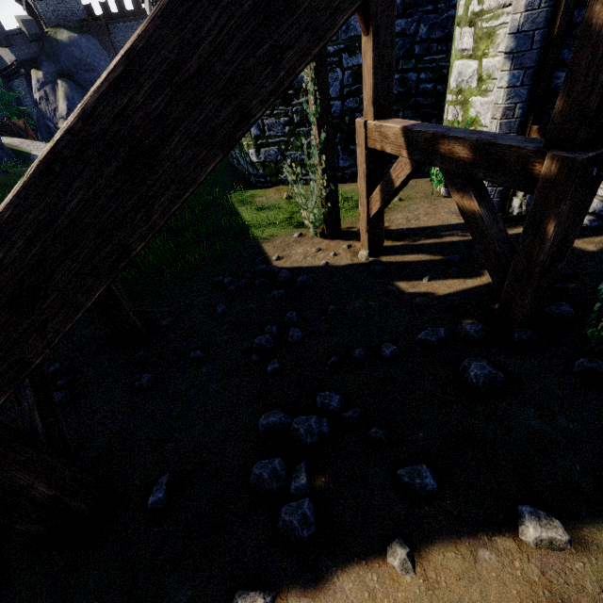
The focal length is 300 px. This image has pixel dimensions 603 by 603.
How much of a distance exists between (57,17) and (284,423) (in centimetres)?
5572

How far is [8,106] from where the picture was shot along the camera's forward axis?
34344mm

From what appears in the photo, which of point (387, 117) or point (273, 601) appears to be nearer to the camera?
point (273, 601)

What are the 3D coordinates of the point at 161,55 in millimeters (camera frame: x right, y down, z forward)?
(-549, -967, 1184)

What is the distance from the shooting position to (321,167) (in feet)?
20.1

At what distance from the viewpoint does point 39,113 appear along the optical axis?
120 ft

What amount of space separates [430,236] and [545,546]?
574 cm

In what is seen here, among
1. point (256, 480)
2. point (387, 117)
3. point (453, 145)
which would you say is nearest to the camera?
point (256, 480)

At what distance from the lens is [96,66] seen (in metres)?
36.4

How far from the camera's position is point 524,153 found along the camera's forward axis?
2.78 meters

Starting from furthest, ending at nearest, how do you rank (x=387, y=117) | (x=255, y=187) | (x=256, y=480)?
(x=255, y=187)
(x=387, y=117)
(x=256, y=480)

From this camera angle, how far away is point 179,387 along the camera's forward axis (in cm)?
410

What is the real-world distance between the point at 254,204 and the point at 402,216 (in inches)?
192

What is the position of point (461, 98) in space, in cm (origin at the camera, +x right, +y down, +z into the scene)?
(361, -459, 682)

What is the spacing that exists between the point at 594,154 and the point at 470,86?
5.60m

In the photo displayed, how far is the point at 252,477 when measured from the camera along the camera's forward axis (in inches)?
95.9

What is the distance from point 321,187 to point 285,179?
4971 mm

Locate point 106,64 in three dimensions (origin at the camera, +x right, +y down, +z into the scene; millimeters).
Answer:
(-23998, -29227, 37188)

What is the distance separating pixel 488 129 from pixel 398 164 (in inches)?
114

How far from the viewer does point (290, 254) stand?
23.4 ft

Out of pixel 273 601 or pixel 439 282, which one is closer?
pixel 273 601

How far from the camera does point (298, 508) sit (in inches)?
81.1

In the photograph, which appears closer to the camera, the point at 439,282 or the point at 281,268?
the point at 439,282
